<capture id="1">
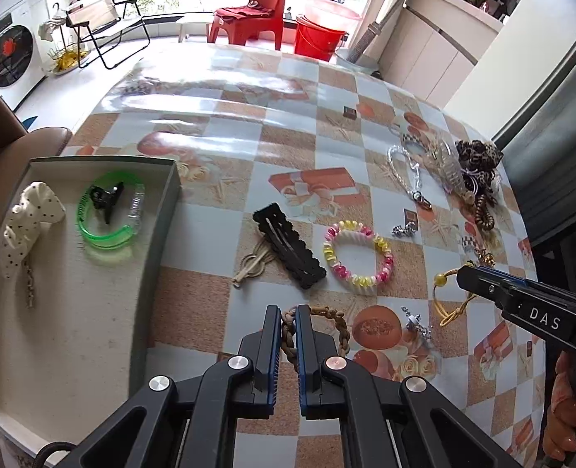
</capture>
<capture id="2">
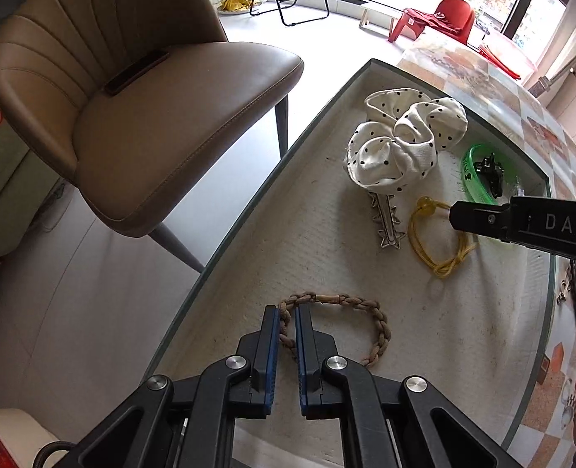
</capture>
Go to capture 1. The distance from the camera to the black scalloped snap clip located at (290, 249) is 22.0 centimeters.
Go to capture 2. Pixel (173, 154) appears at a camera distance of 32.8 centimeters.
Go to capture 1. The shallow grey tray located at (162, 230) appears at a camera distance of 19.2 centimeters.
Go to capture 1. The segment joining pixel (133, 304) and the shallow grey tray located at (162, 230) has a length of 6.7 centimeters.
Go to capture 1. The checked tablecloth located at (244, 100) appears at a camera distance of 30.4 centimeters.
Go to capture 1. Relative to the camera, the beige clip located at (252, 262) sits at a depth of 21.2 centimeters.
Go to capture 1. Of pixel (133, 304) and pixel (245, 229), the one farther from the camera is pixel (245, 229).
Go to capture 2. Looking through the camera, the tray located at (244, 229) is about 12.3 centimeters away.
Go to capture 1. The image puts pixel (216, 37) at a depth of 137.3 centimeters.
